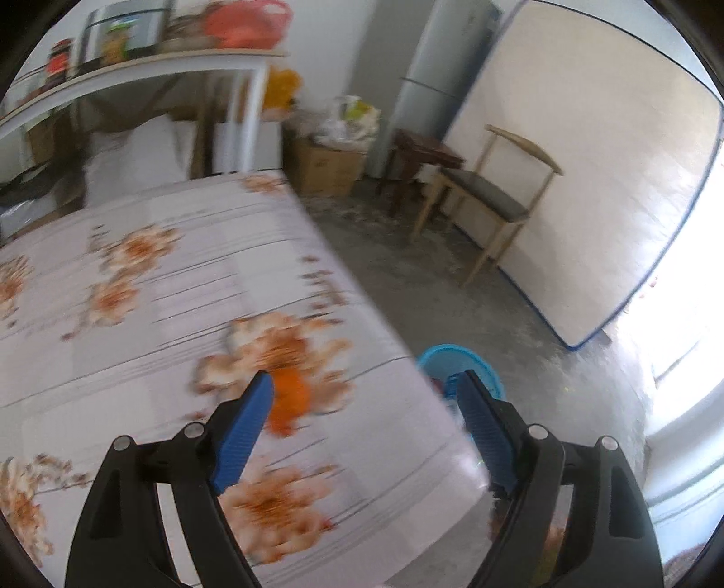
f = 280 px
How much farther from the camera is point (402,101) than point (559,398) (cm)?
Taking point (559,398) as the reference, point (402,101) is farther away by 37.8 centimetres.
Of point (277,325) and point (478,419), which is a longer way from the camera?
Checking point (277,325) against point (478,419), the farther from the camera turns out to be point (277,325).
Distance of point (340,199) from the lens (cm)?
Point (340,199) appears at a camera distance of 145.2 centimetres.
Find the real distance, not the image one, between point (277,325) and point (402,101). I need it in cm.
A string stretched from point (277,325) to point (402,101) would measure 167.1 centimetres.
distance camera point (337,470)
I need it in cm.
The distance from the camera to point (337,470) comes out to 18.6 centimetres.
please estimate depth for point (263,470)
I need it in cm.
The distance from the camera to point (263,470) is 16.9 centimetres.
